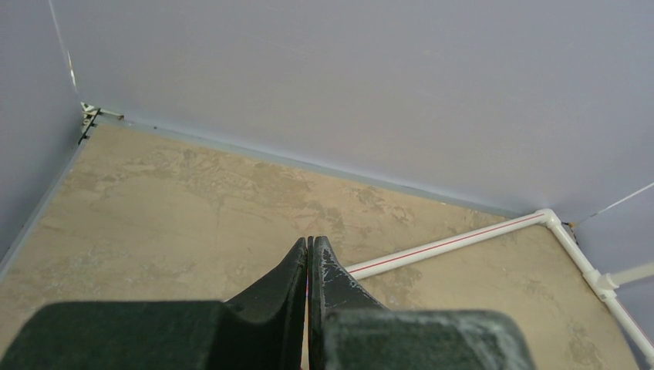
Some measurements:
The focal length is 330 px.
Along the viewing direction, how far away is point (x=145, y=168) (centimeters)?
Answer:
53.1 centimeters
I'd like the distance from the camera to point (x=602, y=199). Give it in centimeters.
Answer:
79.3 centimeters
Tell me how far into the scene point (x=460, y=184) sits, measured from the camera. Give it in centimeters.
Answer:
74.1 centimeters
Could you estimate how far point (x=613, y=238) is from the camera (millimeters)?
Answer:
806 millimeters
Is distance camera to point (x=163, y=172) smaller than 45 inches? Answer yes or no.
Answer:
yes
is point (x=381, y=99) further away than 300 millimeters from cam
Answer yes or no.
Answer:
yes
